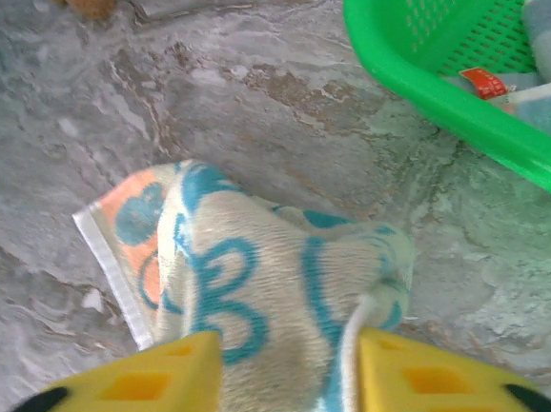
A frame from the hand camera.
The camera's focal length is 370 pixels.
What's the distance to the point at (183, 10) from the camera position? The point at (183, 10) is at a depth of 367 mm.
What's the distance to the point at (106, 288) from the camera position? The point at (106, 288) is at a depth of 316 mm.
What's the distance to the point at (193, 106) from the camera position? The point at (193, 106) is at a depth of 335 mm.
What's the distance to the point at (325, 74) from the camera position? The point at (325, 74) is at a depth of 302 mm.
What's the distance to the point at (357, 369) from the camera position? The point at (357, 369) is at a depth of 87 mm.
